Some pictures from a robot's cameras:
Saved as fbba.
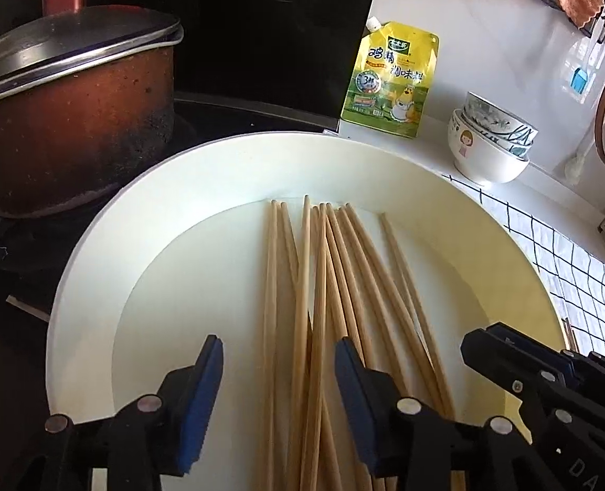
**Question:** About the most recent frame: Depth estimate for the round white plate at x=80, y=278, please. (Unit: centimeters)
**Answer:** 11.9

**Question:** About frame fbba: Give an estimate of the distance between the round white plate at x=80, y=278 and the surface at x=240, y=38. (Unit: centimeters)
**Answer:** 36.9

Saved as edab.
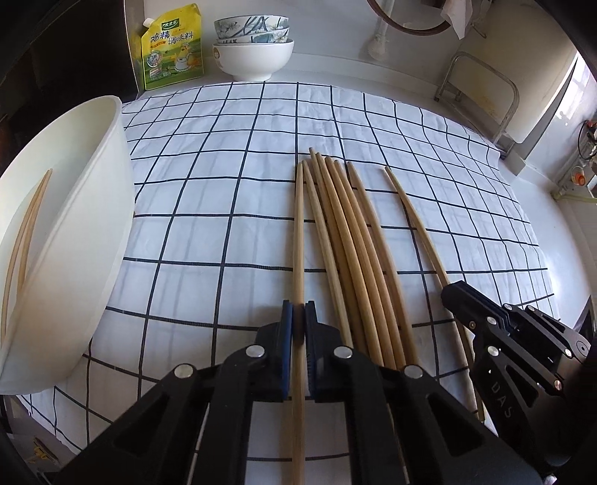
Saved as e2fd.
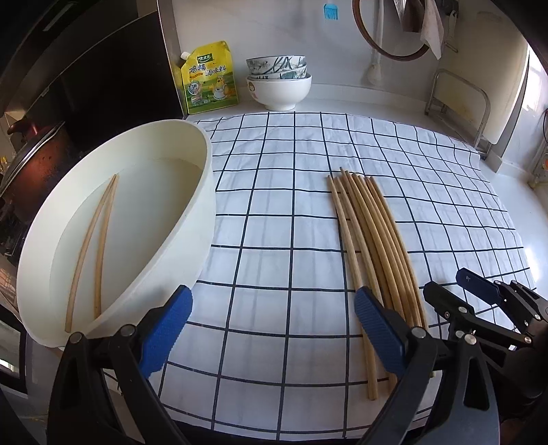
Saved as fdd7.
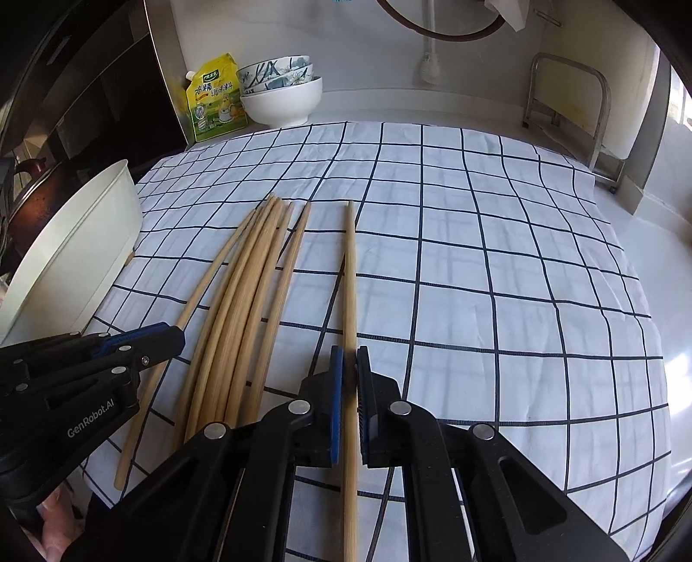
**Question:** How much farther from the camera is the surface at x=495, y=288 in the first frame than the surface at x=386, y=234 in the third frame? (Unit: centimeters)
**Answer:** 3.1

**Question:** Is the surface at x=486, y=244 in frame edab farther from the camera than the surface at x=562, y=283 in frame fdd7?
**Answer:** Yes

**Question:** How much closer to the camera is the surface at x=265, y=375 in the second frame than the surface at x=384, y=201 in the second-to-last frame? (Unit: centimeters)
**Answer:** 14.7

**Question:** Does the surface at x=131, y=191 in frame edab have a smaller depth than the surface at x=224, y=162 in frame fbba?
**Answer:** Yes

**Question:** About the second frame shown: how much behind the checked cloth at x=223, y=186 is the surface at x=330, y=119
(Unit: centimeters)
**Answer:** 7.0

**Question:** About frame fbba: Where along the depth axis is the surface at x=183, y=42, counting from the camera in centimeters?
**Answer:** 35.7

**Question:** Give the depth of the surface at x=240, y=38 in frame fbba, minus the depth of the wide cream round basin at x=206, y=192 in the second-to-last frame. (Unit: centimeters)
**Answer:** 21.5

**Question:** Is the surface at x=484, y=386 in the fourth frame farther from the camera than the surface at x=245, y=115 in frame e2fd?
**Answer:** No

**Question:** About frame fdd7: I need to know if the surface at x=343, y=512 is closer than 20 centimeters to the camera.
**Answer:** Yes

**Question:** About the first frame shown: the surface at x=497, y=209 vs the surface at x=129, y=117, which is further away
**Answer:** surface at x=497, y=209

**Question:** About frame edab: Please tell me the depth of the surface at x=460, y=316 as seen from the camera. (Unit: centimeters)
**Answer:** 11.9

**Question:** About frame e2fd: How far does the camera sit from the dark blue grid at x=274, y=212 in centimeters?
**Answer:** 21.5

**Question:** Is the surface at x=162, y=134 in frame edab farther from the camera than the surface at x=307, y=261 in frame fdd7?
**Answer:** Yes

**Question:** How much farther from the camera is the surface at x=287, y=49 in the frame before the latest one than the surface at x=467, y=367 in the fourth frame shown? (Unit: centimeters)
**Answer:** 22.7

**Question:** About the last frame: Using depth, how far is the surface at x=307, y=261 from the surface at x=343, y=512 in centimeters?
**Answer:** 14.4

